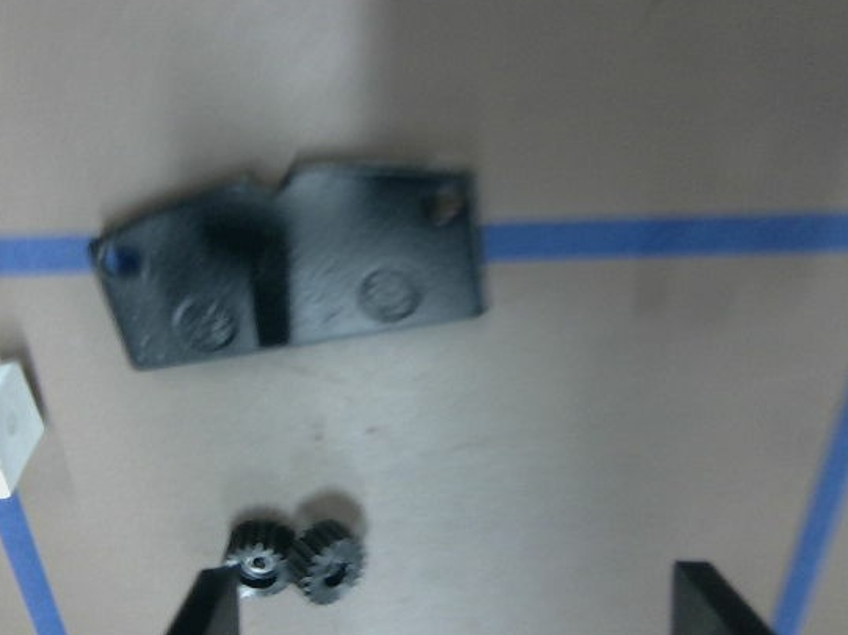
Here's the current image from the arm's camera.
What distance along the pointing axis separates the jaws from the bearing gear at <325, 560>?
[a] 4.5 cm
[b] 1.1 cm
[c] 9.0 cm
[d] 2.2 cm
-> a
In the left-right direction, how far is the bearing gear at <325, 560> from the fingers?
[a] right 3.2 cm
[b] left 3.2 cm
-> b
